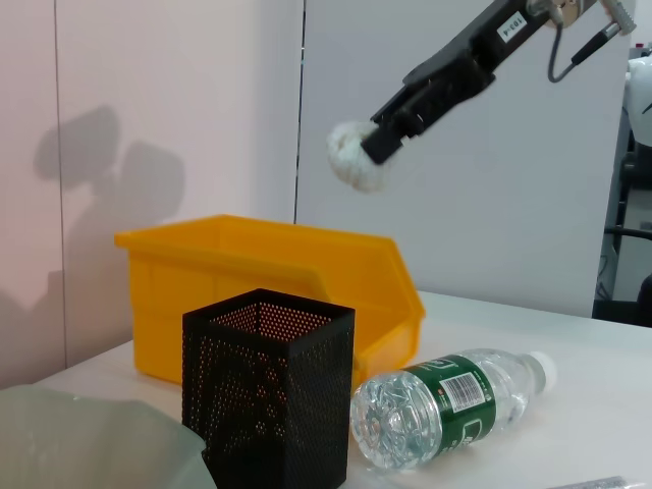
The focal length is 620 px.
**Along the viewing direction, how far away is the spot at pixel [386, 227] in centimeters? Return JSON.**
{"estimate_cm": 82.9}

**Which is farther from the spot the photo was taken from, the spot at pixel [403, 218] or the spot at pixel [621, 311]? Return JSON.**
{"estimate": "spot at pixel [621, 311]"}

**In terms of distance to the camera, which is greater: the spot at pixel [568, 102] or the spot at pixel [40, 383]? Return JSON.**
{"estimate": "spot at pixel [568, 102]"}

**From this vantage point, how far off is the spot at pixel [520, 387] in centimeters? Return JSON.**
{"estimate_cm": 42.9}

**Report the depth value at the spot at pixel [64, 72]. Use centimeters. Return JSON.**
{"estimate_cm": 50.8}

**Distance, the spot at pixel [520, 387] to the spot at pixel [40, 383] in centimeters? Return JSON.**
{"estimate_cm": 36.4}

